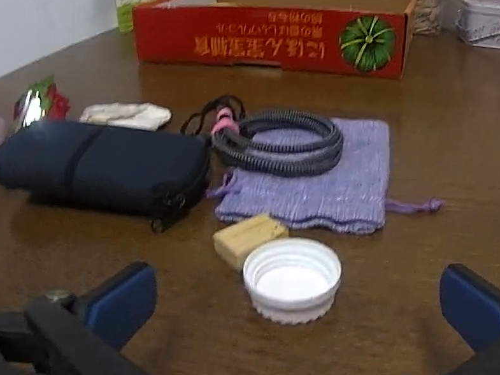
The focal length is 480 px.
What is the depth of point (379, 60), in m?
0.49
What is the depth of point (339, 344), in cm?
18.1
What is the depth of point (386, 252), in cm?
23.5
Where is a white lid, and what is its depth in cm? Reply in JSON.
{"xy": [293, 276], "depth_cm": 19.6}
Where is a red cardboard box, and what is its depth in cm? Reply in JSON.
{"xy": [357, 31], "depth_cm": 47.9}
